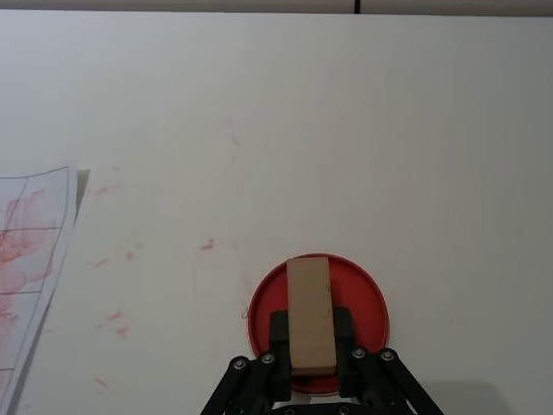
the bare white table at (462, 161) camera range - 24 centimetres
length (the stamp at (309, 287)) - 5 centimetres
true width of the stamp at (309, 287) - 2 centimetres
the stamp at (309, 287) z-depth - 17 centimetres
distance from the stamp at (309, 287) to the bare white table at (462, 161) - 13 centimetres
